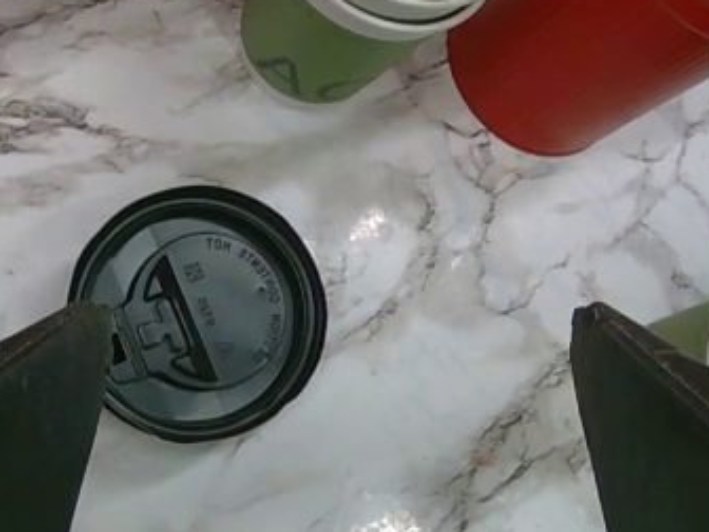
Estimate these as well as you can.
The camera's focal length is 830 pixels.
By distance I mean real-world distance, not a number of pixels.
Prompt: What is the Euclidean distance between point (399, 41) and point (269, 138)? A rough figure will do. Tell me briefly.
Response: The distance from point (399, 41) to point (269, 138) is 100 millimeters.

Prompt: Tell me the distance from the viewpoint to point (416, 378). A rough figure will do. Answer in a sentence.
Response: From the viewpoint of this photo, point (416, 378) is 375 millimeters away.

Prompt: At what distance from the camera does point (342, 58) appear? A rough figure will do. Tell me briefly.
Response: Measured from the camera, point (342, 58) is 315 millimeters away.

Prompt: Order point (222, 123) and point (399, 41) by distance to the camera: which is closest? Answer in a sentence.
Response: For point (222, 123) versus point (399, 41), closer to the camera is point (399, 41).

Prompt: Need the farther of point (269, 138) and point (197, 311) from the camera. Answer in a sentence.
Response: Looking at point (269, 138) and point (197, 311), the one further back is point (269, 138).

